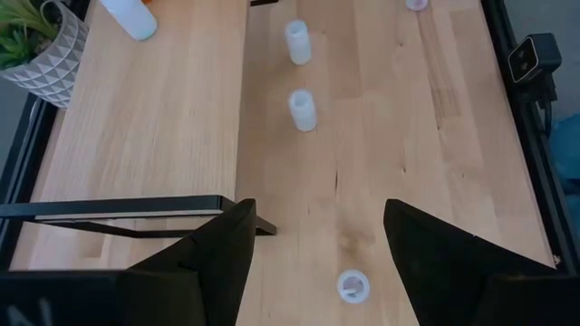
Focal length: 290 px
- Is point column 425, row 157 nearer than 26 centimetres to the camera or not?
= no
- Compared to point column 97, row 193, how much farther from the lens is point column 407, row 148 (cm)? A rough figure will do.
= 12
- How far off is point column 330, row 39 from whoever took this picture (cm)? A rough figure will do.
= 46
